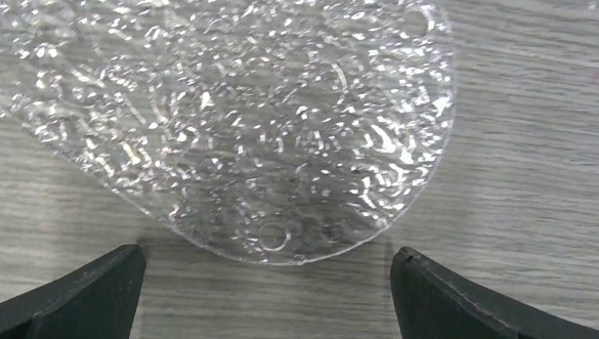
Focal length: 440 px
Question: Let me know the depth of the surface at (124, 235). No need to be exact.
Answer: 148 mm

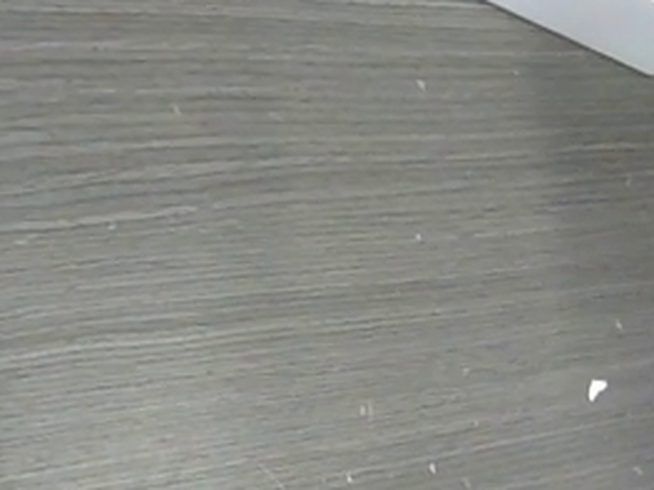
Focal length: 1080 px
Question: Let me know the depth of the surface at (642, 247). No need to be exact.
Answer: 439 mm

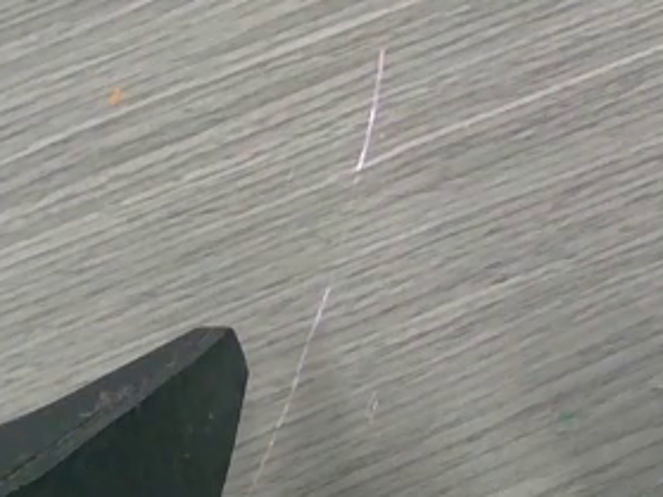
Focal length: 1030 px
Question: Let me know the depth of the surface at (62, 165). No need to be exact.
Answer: 224 mm

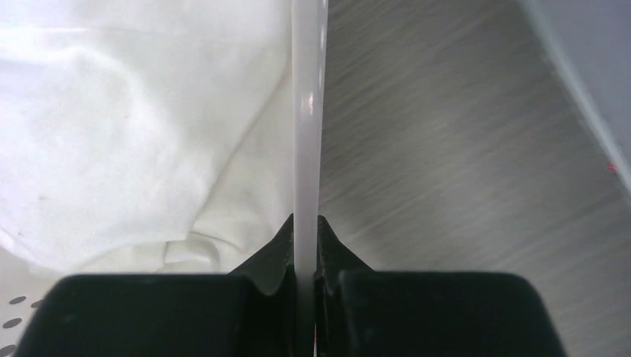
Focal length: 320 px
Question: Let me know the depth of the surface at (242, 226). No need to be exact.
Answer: 262 mm

